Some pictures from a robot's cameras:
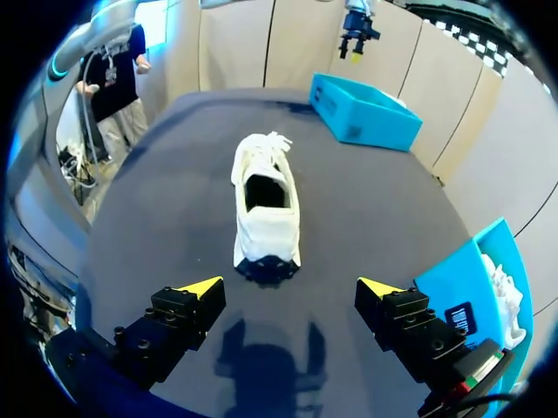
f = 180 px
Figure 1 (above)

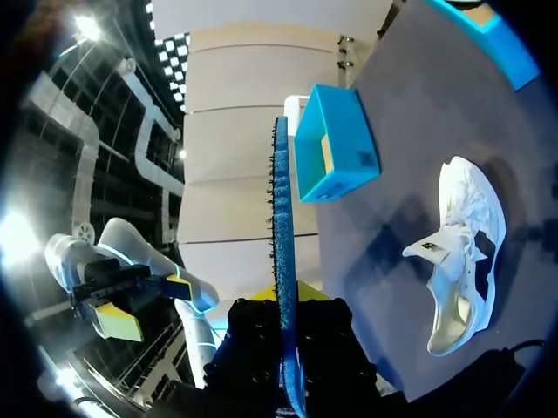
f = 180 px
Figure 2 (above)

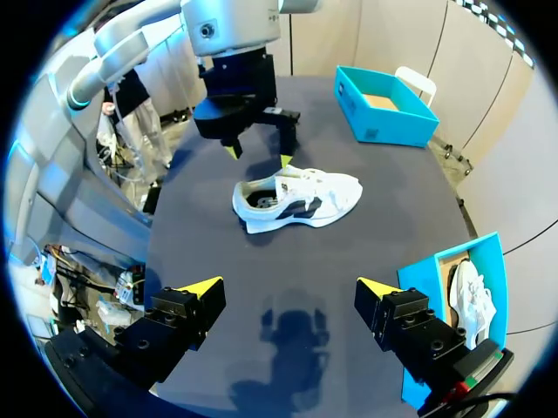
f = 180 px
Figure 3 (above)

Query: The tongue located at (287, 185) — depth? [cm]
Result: Somewhere near 34.7 cm.
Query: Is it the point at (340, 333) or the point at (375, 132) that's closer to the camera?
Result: The point at (340, 333) is nearer the lens.
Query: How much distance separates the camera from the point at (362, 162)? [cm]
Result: Estimated at 50.0 cm.
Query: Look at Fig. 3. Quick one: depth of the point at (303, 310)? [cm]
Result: Around 33.9 cm.
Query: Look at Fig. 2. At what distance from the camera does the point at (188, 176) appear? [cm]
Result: Roughly 175.8 cm.
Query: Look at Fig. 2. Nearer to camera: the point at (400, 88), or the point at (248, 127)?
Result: The point at (400, 88) sits closer.
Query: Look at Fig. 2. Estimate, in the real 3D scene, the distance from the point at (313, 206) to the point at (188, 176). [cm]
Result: That's roughly 138.9 cm.
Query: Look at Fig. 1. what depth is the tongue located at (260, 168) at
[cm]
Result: Maybe 21.8 cm.
